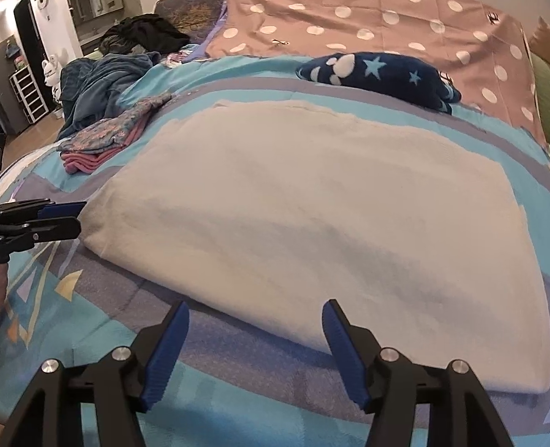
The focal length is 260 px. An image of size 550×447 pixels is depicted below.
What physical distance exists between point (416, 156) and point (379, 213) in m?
0.117

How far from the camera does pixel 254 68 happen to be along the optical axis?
64.6cm

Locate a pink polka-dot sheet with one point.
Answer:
[358,23]

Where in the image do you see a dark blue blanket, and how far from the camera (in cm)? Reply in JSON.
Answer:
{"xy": [102, 78], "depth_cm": 66.2}

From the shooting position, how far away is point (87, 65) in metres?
0.755

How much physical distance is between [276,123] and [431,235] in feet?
0.728

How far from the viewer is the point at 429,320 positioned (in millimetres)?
142

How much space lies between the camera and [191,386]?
0.120 m

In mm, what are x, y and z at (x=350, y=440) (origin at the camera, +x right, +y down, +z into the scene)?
(43, 112, 97)

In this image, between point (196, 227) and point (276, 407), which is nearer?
point (276, 407)

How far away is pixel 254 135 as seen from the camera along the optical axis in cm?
29.3

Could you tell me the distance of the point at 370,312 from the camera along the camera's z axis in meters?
0.150

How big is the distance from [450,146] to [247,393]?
0.353m

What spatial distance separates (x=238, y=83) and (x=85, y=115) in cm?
61.1

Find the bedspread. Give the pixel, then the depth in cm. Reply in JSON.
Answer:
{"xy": [254, 433], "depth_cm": 10.2}

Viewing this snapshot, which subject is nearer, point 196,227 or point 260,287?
point 260,287

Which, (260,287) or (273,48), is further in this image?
(273,48)

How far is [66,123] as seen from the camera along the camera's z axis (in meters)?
0.733

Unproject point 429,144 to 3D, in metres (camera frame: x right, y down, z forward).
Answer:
(0.197, -0.101, 0.278)

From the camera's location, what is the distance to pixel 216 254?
18.4 centimetres
